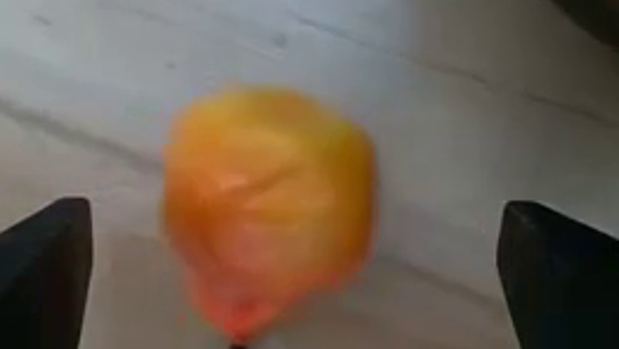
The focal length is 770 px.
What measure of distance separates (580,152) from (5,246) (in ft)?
0.275

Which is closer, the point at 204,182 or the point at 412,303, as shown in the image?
the point at 204,182

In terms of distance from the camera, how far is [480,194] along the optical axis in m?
0.122

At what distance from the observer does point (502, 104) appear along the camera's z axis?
122 mm

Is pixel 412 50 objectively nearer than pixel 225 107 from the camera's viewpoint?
No

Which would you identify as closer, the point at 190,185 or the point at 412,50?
the point at 190,185

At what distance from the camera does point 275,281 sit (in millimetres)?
100

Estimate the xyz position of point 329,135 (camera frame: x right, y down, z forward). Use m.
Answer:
(0.002, -0.005, 0.100)

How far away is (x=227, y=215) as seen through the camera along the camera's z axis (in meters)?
0.097

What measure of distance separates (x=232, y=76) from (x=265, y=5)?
0.042ft

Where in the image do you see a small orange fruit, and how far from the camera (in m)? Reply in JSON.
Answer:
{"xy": [270, 208], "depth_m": 0.097}

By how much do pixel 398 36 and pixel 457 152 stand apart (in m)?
0.020

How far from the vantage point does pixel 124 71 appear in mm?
126

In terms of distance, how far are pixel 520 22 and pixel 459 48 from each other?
10 millimetres

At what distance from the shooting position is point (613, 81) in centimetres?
12.1

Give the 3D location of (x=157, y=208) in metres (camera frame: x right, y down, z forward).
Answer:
(-0.025, 0.005, 0.125)

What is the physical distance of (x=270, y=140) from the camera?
9.8 centimetres

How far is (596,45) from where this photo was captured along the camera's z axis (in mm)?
122
